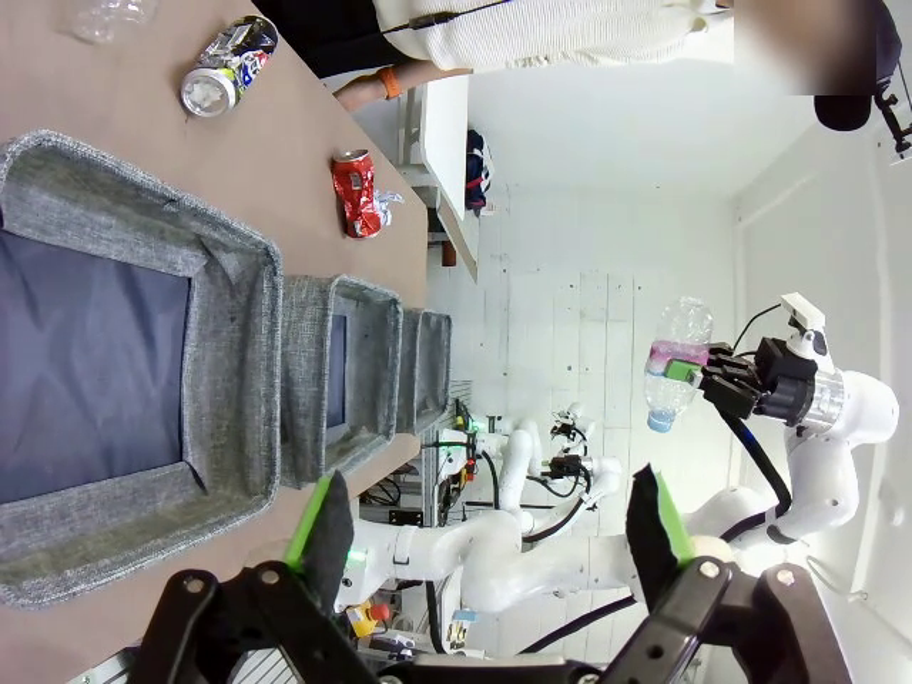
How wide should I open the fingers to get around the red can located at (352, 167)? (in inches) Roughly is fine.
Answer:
2
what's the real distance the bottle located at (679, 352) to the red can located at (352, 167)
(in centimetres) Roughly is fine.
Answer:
48
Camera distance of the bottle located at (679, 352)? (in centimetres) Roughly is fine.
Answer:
52
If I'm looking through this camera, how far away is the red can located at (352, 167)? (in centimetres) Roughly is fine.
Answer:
67
